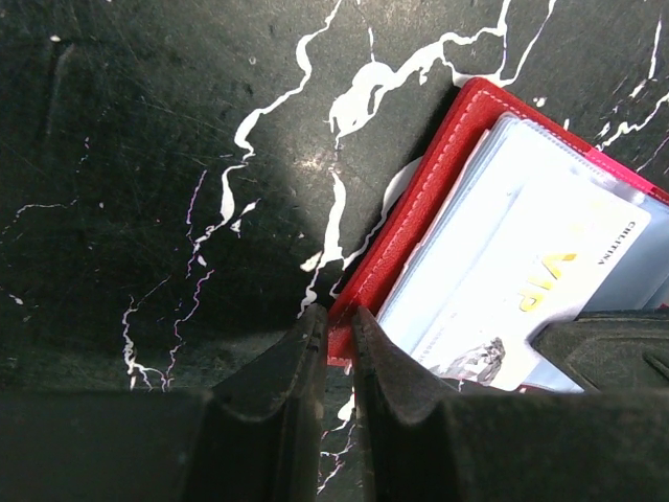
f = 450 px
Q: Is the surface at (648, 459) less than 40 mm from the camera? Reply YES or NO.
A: YES
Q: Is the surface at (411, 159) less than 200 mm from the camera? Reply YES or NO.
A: YES
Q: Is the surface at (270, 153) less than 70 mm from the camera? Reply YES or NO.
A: NO
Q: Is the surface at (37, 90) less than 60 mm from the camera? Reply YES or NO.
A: NO
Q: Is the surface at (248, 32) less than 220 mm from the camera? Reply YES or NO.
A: YES
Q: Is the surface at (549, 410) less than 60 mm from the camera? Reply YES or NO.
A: YES
